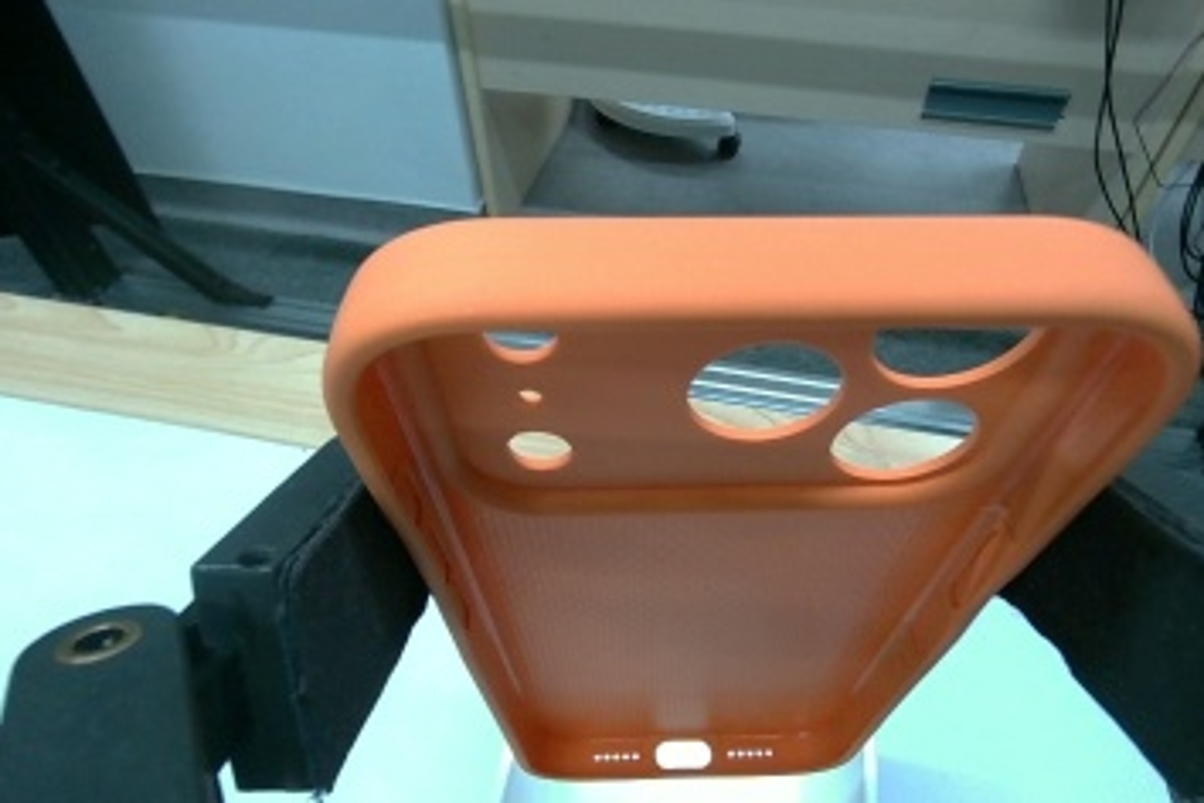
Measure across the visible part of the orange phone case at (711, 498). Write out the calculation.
Actual span ≈ 7.0 cm
Edges: (375, 498), (1090, 498)
Apparent span = 1090 − 375 = 715 px
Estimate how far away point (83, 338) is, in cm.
47.1
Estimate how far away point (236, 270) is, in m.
1.535
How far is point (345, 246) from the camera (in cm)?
158.9
